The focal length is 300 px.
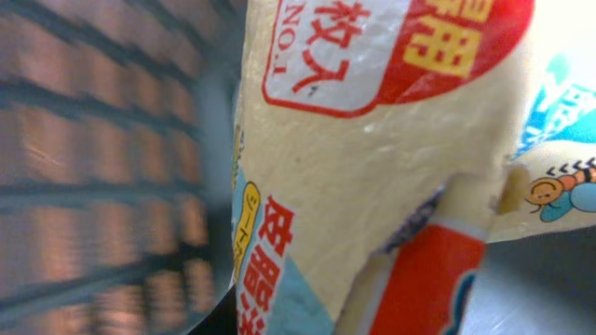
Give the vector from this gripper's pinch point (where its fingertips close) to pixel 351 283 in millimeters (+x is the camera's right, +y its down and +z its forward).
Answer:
(10, -14, -43)

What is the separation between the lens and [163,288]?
0.500ft

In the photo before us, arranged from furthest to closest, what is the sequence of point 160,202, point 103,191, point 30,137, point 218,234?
point 218,234, point 160,202, point 103,191, point 30,137

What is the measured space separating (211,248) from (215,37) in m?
0.134

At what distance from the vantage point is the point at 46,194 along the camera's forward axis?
0.367ft

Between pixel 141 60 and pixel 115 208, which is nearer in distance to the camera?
pixel 115 208

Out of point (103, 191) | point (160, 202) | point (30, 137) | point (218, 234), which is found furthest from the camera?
point (218, 234)

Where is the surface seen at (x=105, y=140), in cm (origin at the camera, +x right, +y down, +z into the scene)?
(-8.8, -1.2, 13.6)

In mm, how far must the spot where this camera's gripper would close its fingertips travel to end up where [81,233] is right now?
92

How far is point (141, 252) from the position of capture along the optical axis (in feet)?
0.473

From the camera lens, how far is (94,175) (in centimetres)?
12.9

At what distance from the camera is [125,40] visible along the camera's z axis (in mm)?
151

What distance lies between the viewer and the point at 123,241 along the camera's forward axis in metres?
0.137

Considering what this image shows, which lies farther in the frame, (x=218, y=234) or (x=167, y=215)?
(x=218, y=234)

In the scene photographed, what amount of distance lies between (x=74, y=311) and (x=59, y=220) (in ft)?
0.120

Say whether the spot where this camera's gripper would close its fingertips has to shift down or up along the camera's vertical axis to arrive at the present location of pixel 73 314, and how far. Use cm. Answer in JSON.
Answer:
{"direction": "down", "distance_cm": 2.4}

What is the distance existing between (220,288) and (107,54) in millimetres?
141

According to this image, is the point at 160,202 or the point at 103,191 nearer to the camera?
the point at 103,191

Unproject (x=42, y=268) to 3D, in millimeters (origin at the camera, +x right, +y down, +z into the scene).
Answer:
(-94, 37, 109)

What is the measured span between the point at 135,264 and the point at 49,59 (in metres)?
0.095

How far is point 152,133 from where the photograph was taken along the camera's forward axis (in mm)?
160

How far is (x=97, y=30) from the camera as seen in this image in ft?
0.455

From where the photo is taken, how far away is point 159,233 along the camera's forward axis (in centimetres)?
15.5

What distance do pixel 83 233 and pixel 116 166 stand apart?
3.2 centimetres

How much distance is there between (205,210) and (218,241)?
22 mm

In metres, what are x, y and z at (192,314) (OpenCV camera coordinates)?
(-0.059, 0.081, 0.165)

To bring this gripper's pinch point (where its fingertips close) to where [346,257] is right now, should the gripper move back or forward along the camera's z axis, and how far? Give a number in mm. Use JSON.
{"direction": "back", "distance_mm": 43}
